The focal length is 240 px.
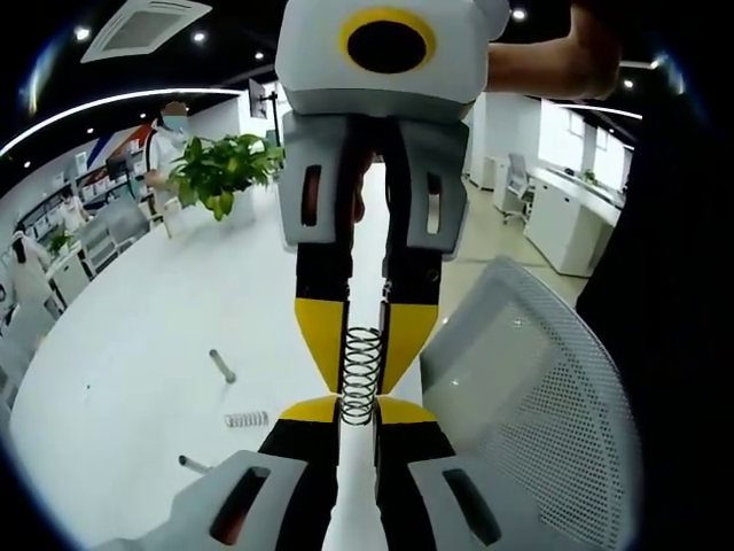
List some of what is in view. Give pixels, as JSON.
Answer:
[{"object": "ceiling lamps", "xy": [196, 37]}, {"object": "spring", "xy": [359, 374]}]

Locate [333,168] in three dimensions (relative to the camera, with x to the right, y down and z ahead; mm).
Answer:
(-11, -49, 91)

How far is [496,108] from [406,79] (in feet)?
17.010

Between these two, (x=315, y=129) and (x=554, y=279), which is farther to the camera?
(x=554, y=279)

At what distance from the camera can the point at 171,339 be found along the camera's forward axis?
0.327m

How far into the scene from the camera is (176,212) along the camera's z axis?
67.9 centimetres

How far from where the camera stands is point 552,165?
3156mm

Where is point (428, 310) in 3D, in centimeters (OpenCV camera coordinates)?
(2.8, 1.0, 9.7)

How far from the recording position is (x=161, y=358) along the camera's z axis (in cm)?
29.1

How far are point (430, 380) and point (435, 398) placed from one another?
27mm

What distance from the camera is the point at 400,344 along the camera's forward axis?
0.323ft

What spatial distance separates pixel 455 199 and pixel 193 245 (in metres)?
0.803

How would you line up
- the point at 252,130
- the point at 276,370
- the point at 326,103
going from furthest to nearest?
the point at 252,130
the point at 276,370
the point at 326,103

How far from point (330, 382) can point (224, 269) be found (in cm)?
51.2

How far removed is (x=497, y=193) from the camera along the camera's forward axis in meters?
2.992

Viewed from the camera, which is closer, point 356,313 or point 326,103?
point 326,103

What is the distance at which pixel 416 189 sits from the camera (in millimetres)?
93

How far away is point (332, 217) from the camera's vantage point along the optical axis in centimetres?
9.4
